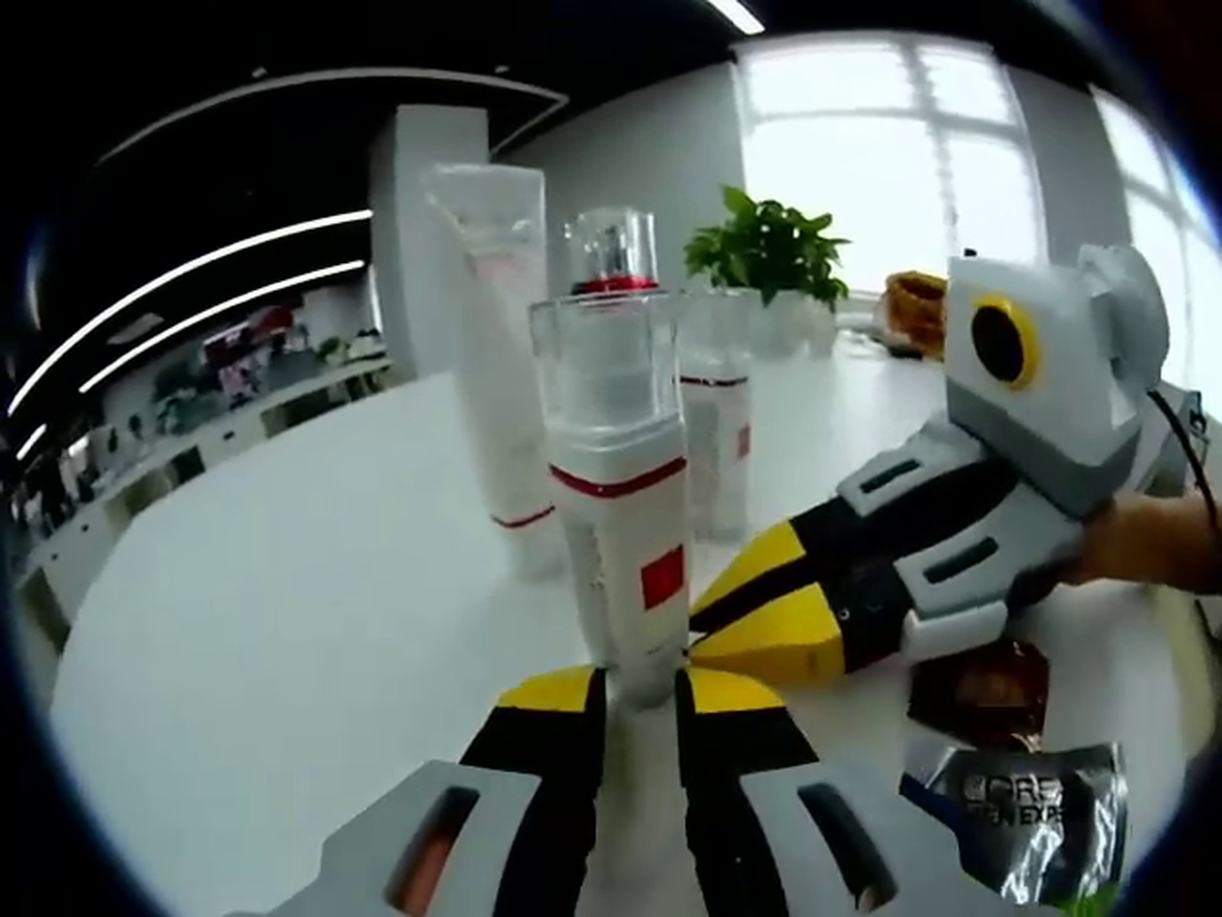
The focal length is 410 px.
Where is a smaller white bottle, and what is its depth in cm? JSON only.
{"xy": [604, 348], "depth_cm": 7.6}
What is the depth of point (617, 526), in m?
0.09
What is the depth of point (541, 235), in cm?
14.9
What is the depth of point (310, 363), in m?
2.52
